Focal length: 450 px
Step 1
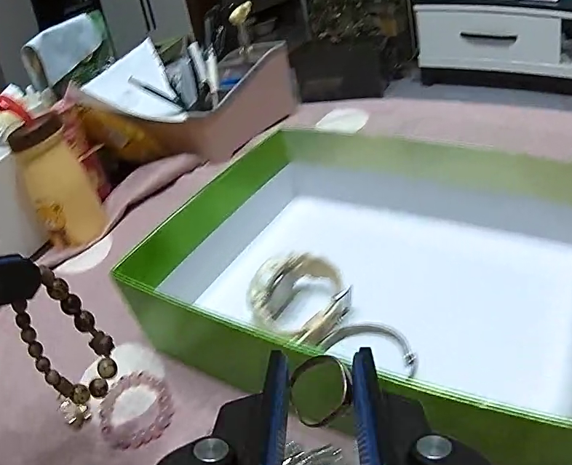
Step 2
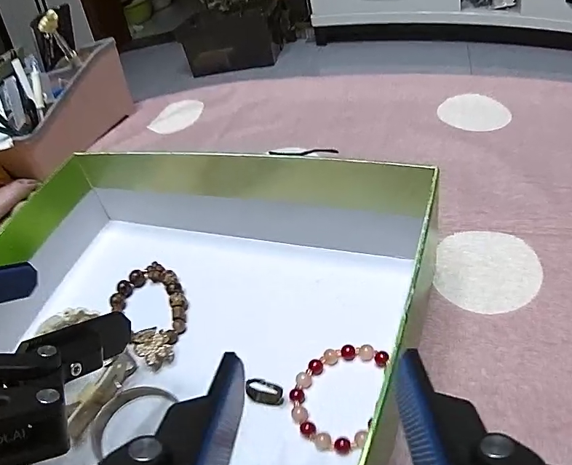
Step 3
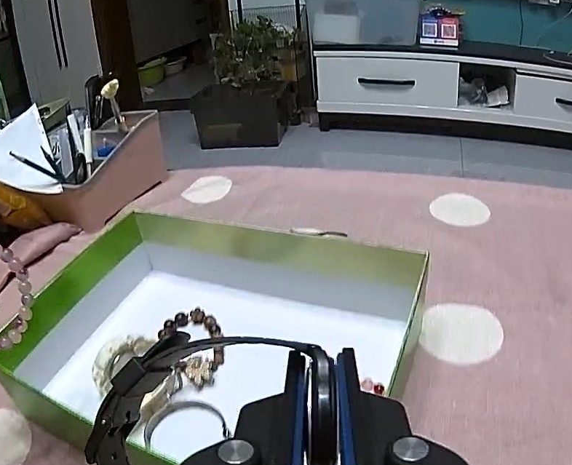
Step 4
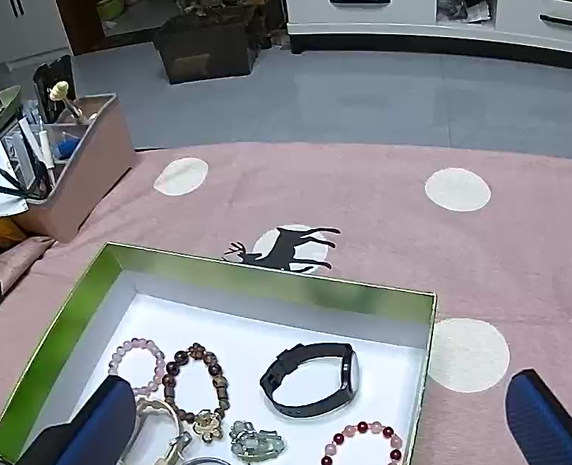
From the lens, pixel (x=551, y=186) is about 447 mm away.
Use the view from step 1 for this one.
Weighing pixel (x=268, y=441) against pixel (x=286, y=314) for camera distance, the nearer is pixel (x=268, y=441).
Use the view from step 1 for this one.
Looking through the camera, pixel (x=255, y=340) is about 207 mm away.
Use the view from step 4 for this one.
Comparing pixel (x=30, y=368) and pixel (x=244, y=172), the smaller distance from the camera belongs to pixel (x=30, y=368).
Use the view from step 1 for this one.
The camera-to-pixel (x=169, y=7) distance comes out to 2556 mm.
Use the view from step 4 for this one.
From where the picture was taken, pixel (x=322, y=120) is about 1443 mm away.
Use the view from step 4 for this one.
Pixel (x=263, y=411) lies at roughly 321 mm from the camera.
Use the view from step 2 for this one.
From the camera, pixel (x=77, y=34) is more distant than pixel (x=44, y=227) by 2105 mm.
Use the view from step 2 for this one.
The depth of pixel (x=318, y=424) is 209 mm.
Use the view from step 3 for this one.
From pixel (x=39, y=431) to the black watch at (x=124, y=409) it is 249 mm.
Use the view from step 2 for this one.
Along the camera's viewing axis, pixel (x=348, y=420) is 208 mm out.
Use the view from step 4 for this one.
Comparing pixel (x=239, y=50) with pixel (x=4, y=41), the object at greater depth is pixel (x=4, y=41).
